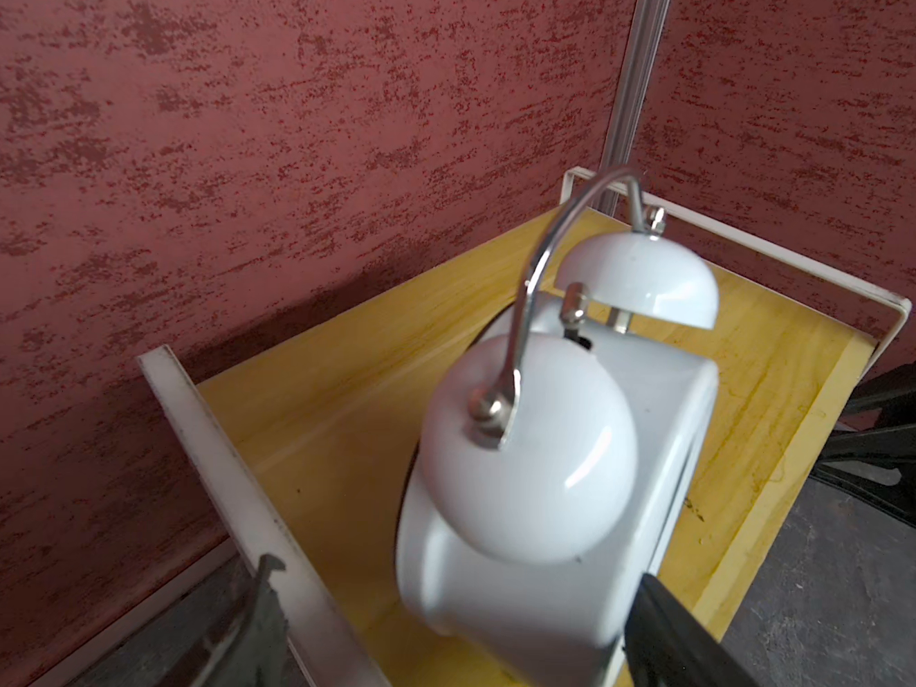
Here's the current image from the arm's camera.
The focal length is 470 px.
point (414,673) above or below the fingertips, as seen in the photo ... below
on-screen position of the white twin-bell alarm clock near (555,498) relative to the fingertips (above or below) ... above
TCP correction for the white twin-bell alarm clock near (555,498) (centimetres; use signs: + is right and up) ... (+1.6, +3.4)
